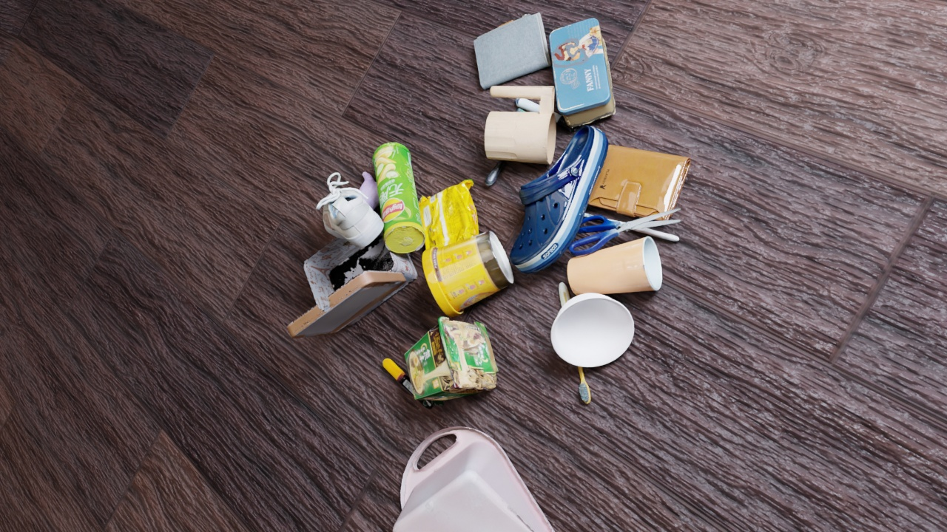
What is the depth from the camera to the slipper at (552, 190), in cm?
104.4
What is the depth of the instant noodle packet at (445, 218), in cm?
117.3
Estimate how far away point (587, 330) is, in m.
0.955
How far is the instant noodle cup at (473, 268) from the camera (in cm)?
108.9
